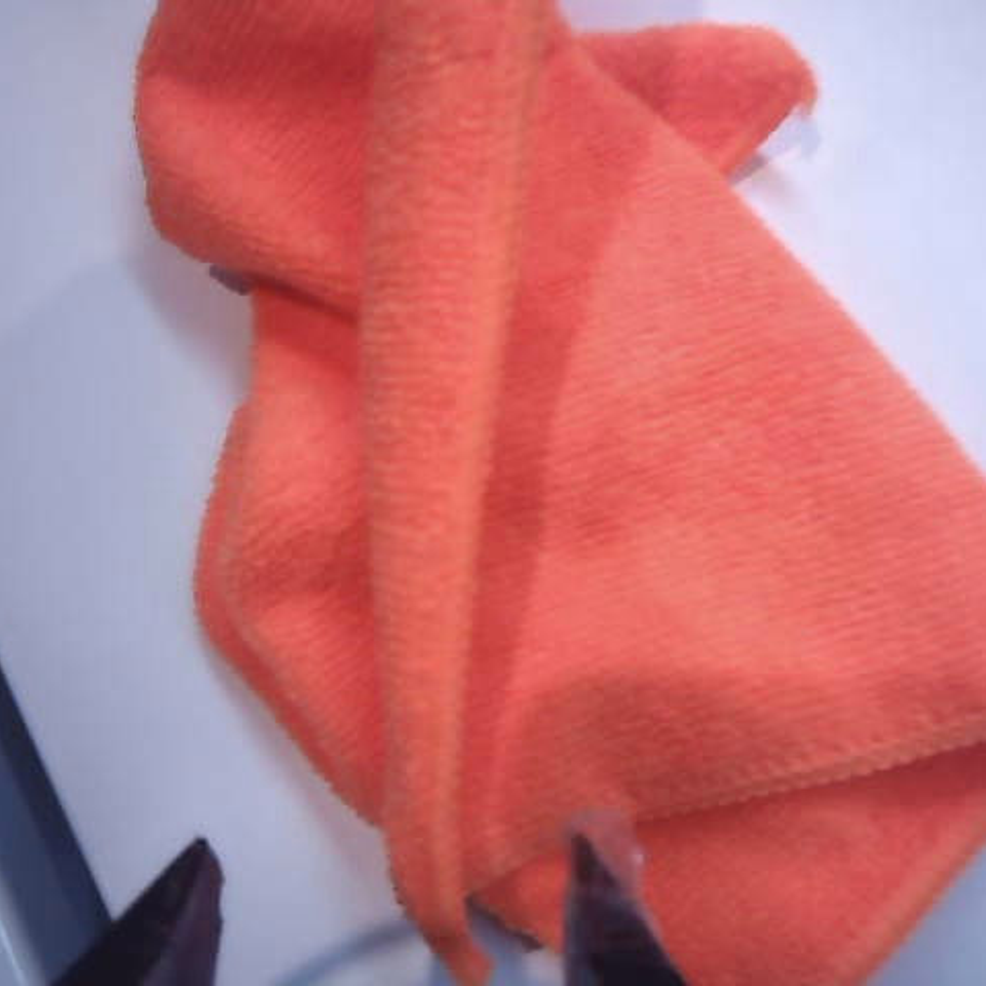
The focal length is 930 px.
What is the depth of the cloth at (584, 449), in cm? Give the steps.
Actual size ~ 13.4 cm
Opposite edges: (223, 649), (838, 309)
Apparent size = sqrt((838 - 223)**2 + (649 - 309)**2) = 703 px
Depth = focal length * actual size / apparent size = 930 * 13.4 / 703 = 17.7 cm
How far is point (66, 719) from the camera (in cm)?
19.9
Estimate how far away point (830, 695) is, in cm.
14.9
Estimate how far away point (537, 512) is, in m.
0.17
